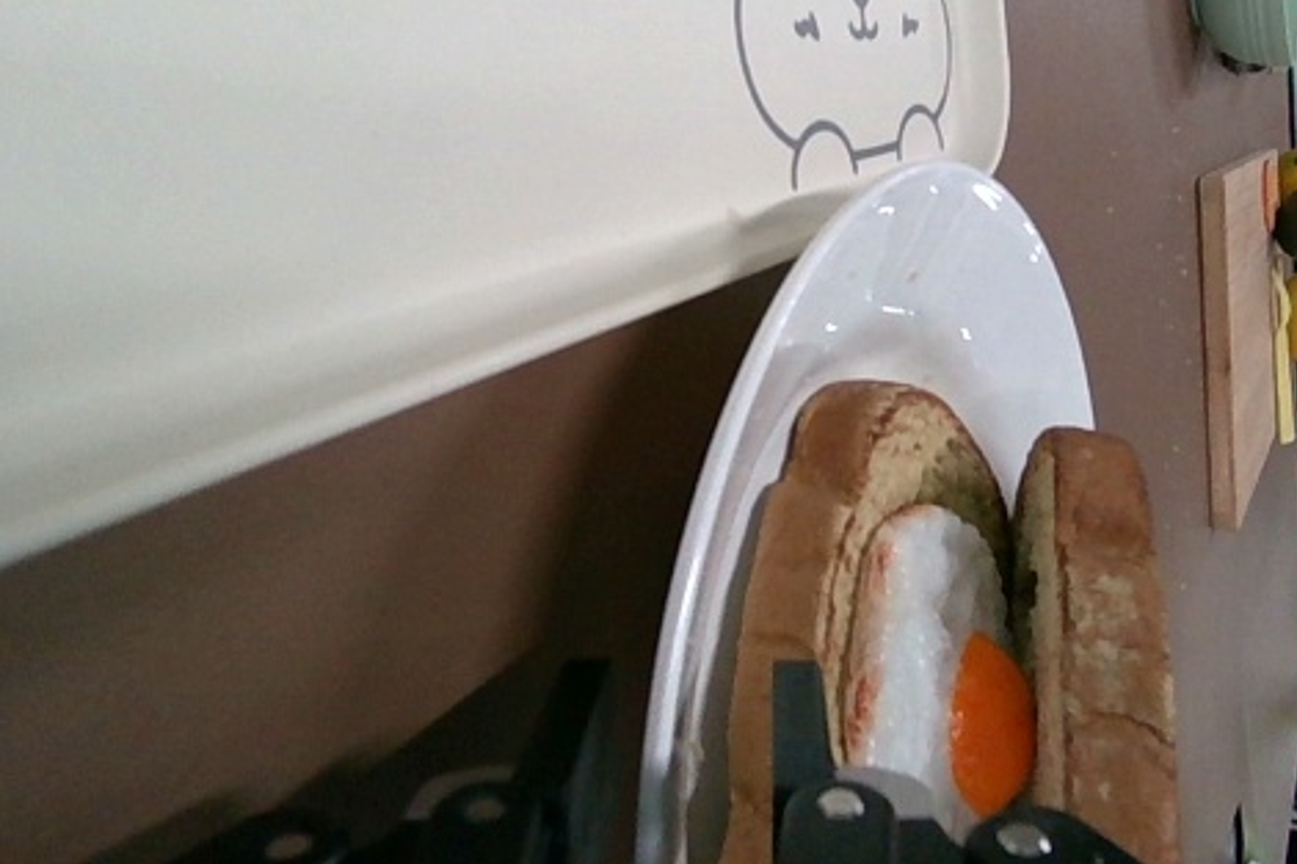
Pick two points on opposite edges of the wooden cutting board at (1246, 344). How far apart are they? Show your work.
True span ≈ 23.5 cm
Opposite edges: (1239, 162), (1253, 490)
Apparent span = sqrt((1253 - 1239)^2 + (490 - 162)^2) = 328 px
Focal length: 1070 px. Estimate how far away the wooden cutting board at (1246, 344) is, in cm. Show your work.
Depth = focal length * true span / apparent span = 1070 * 23.5 / 328 = 76.7 cm
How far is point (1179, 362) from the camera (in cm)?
61.6
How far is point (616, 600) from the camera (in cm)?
17.5
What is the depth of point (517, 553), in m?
0.157
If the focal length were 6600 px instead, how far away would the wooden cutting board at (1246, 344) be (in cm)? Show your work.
Depth = focal length * true span / apparent span = 6600 * 23.5 / 328 = 472.9 cm
